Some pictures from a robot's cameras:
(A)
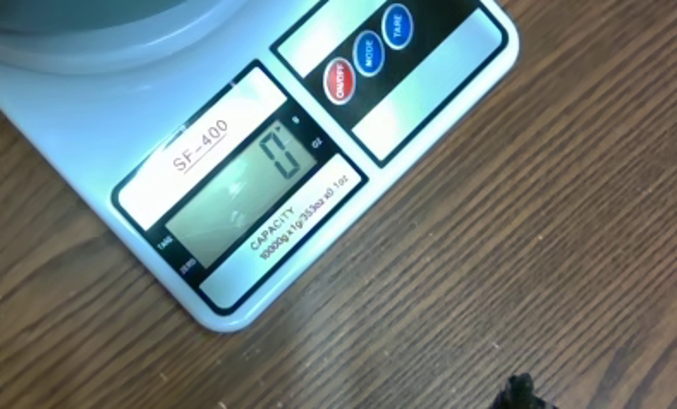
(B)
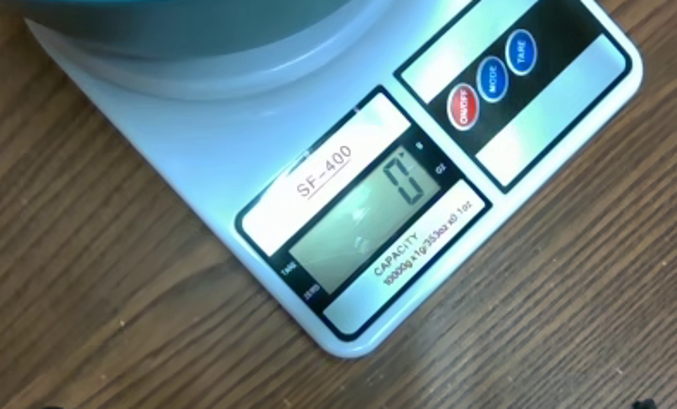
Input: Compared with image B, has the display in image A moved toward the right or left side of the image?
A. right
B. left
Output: B. left
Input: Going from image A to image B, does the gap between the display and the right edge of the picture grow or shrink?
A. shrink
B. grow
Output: A. shrink
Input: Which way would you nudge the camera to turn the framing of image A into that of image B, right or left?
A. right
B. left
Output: B. left
